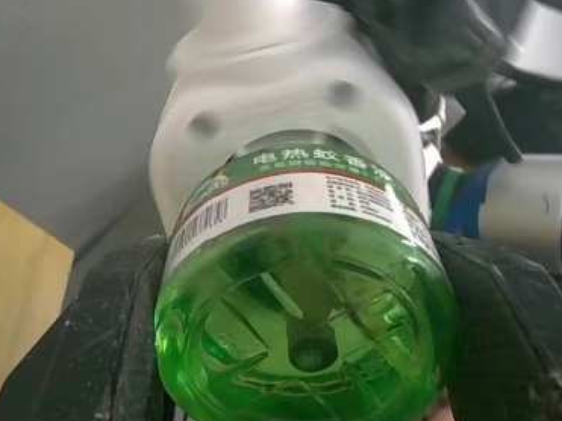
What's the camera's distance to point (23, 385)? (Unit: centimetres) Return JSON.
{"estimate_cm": 6.1}

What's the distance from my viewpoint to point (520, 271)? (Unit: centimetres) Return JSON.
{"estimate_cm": 7.7}

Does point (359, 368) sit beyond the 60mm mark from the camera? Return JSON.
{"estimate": true}

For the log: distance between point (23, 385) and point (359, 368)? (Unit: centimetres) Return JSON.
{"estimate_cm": 4.6}

